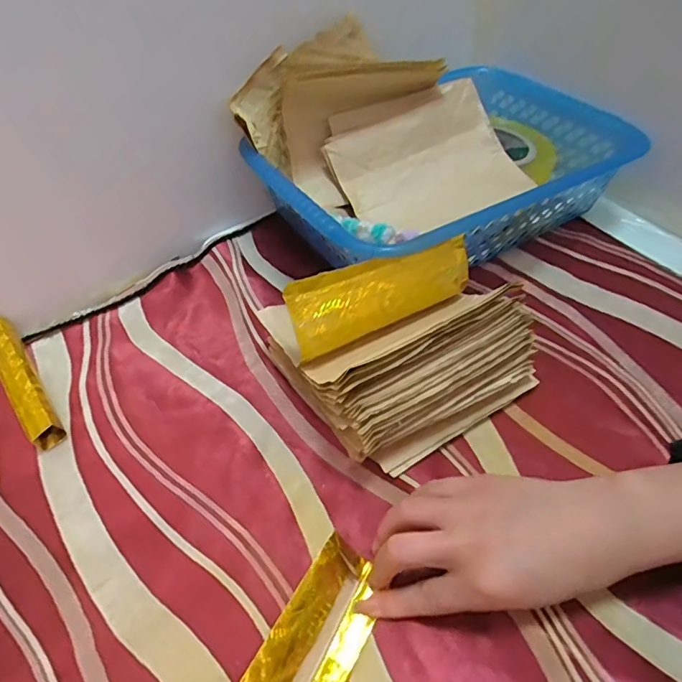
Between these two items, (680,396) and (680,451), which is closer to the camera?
(680,451)

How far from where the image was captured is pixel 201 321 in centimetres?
46.9

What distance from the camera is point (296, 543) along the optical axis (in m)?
0.334

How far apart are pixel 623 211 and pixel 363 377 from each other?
15.37 inches

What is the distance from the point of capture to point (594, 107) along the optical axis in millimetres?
500

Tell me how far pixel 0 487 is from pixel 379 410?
11.19 inches

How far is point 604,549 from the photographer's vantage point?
0.266 m

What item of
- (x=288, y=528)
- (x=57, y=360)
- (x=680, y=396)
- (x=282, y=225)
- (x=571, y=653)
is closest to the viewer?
(x=571, y=653)

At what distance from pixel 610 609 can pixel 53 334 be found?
47.8cm

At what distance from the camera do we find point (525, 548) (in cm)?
26.8

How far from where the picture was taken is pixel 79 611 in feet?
1.032

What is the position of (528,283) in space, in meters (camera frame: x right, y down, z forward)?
(0.169, -0.052, 0.463)

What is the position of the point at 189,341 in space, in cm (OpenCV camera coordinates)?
(-13.5, 0.0, 45.7)

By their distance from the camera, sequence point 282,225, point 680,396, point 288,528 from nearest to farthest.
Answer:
1. point 288,528
2. point 680,396
3. point 282,225

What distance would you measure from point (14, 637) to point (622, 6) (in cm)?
53.9

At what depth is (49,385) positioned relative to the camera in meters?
0.427

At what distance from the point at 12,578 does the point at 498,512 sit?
0.309m

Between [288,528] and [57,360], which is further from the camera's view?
[57,360]

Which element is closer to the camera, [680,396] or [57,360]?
[680,396]

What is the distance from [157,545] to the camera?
13.24 inches

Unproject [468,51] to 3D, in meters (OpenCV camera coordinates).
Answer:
(0.156, -0.354, 0.628)

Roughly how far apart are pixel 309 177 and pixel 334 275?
16.6 centimetres

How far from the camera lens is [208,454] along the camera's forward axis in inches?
14.79
